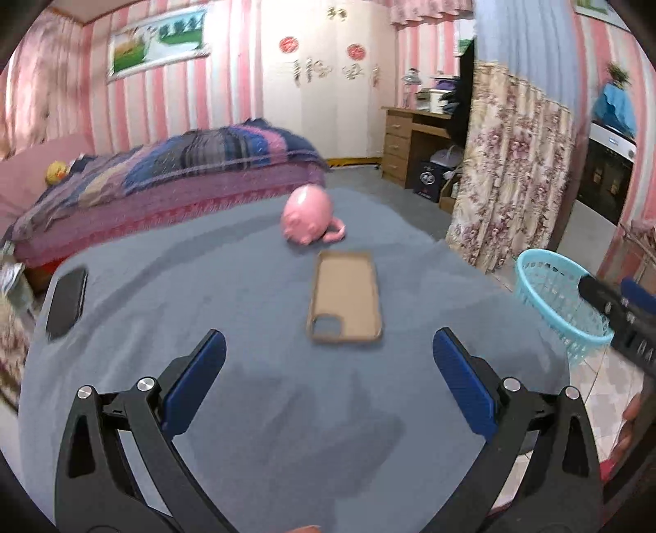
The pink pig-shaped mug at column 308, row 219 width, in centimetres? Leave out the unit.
8.2
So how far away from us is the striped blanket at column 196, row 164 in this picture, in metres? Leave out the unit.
1.022
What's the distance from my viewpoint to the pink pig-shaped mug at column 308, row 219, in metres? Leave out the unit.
0.368
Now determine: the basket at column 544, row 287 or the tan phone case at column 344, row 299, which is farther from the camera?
basket
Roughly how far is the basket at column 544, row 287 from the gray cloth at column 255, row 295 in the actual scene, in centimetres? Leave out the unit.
57.8
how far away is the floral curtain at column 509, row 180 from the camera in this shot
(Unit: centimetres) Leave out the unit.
80.4
